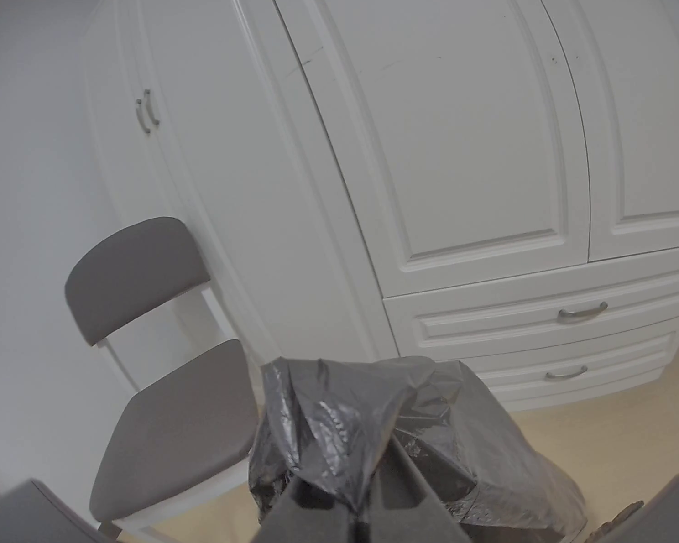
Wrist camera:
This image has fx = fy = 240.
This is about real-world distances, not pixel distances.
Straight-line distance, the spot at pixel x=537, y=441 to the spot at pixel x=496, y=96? 0.750 meters
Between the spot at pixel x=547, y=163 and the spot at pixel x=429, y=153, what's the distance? 0.186 meters
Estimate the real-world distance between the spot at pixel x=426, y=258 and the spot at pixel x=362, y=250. 0.116 meters
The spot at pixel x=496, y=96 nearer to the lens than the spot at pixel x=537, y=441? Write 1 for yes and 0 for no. 1
